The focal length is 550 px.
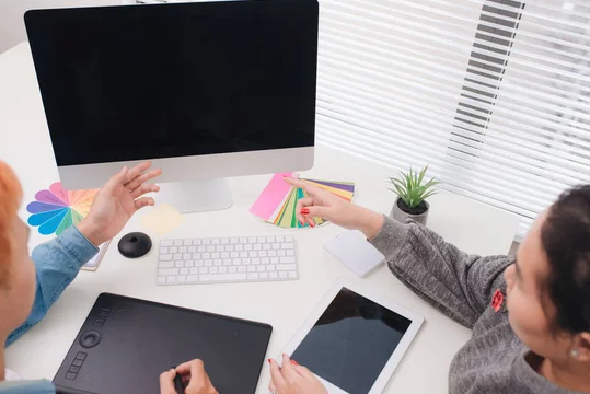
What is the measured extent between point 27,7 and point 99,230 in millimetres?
1478

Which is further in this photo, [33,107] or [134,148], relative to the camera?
[33,107]

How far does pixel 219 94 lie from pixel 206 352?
1.61ft

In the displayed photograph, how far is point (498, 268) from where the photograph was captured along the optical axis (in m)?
1.01

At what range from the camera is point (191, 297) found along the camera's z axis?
1079mm

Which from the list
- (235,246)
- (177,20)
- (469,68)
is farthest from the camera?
(469,68)

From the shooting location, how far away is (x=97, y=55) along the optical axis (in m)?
1.00

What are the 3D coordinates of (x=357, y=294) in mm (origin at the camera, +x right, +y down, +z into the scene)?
(123, 194, 1097)

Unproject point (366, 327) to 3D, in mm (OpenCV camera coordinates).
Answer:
(133, 244, 1035)

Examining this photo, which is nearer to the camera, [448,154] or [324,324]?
[324,324]

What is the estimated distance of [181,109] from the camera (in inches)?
43.3

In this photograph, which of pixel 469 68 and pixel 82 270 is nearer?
pixel 82 270

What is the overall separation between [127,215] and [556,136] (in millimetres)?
1137

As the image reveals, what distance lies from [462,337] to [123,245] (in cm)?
70

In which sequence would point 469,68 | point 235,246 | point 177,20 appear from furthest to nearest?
point 469,68 → point 235,246 → point 177,20

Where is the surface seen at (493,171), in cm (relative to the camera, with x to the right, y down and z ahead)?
(60, -8, 169)

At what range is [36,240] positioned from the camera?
1175mm

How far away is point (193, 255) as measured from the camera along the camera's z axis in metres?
1.16

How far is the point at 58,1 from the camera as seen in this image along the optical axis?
2064 millimetres

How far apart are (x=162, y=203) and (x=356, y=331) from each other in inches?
21.4

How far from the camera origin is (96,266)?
1128 millimetres

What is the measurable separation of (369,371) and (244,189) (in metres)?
0.56

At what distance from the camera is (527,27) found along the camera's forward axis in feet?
4.58
